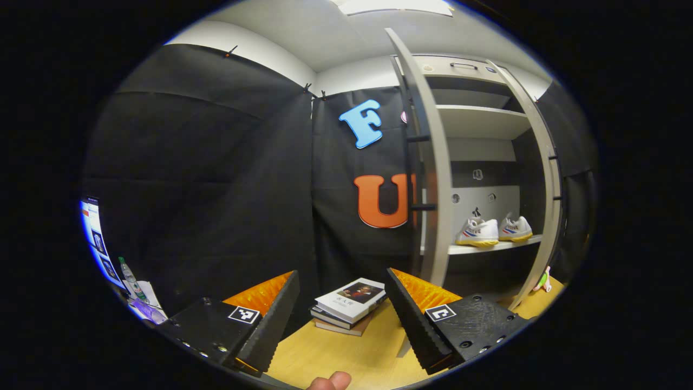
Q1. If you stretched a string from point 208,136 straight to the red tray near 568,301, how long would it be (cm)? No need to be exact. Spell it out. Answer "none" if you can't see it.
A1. none

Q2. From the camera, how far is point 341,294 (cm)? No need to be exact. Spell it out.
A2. fifty-three centimetres

